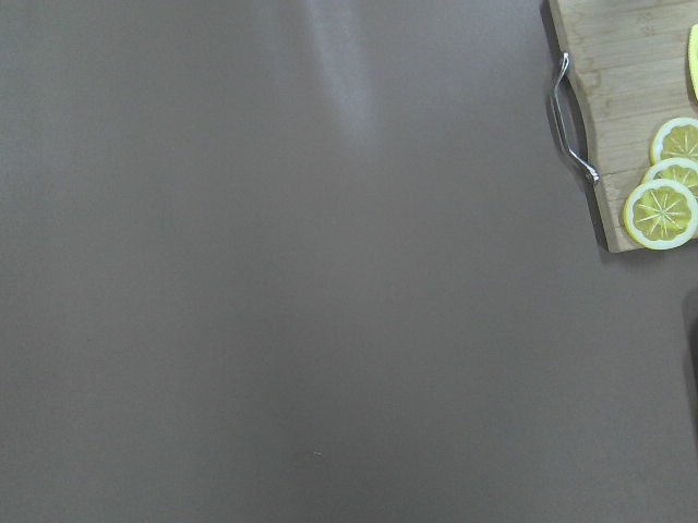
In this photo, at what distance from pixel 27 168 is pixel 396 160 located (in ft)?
1.05

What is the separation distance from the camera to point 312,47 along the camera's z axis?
1.474 ft

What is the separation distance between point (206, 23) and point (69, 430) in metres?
0.37

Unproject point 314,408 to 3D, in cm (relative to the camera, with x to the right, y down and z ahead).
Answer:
(-2.9, 11.9, 42.1)

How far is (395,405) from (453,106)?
262 mm

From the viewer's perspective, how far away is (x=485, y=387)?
0.42m

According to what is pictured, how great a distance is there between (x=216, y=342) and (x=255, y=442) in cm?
8.9

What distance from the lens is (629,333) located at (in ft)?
1.39

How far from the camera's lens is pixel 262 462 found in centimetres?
41.6

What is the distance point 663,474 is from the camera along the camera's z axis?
414 mm

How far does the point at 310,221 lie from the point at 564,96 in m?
0.25

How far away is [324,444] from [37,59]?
420 millimetres

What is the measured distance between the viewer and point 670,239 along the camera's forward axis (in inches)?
16.04

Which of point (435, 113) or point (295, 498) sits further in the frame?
point (435, 113)

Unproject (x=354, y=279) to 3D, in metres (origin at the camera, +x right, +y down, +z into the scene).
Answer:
(0.005, 0.013, 0.431)

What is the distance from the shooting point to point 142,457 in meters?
0.42

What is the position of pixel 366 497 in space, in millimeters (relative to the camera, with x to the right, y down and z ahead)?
(14, 190, 414)

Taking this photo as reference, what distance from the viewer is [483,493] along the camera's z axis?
41.3 cm

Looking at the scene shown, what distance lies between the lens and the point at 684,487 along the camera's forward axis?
413 mm
